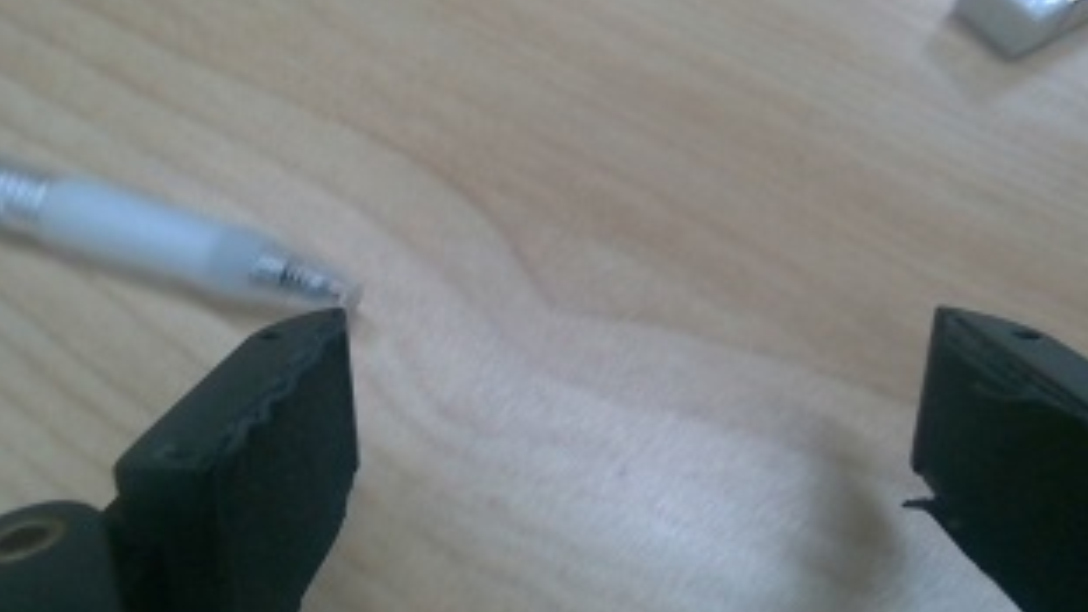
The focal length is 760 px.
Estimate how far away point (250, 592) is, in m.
0.067
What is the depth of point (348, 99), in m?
0.146
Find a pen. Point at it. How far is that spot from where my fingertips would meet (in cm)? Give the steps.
Where the fingertips would meet: pixel (629, 351), depth ≈ 11.2 cm
Pen: pixel (82, 215), depth ≈ 12.3 cm
Forward = object depth − fingertip depth = 12.3 − 11.2 = 1.1 cm
Right of the fingertips ≈ -8.8 cm
Down from the fingertips ≈ -2.1 cm
Total distance = √(forward² + right² + down²) = √(1.1² + (-8.8)² + (-2.1)²) = 9.1 cm
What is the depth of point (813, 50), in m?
0.153
